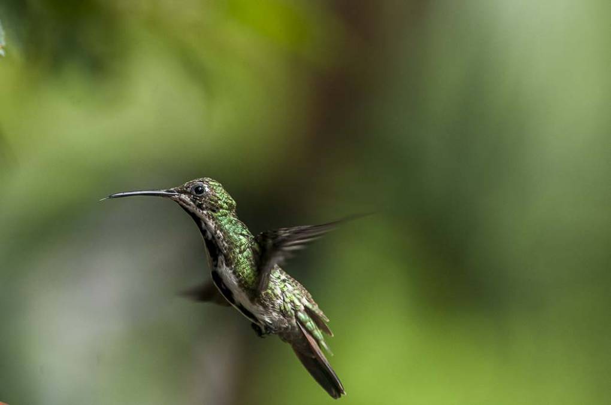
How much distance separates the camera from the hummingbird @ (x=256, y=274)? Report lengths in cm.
32.8 cm
